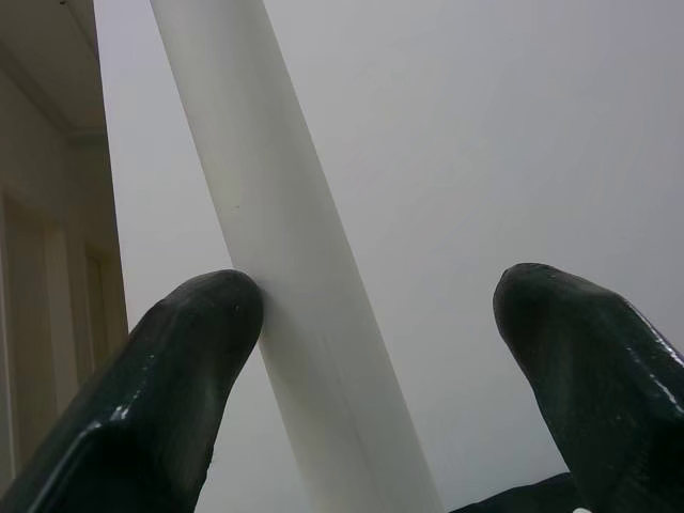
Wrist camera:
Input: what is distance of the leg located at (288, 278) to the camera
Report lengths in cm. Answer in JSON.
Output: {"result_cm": 9.9}
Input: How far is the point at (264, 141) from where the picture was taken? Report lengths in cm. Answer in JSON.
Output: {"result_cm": 10.0}
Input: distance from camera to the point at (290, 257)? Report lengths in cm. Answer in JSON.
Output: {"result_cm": 10.0}
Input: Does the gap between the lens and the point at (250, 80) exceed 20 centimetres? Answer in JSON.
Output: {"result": false}
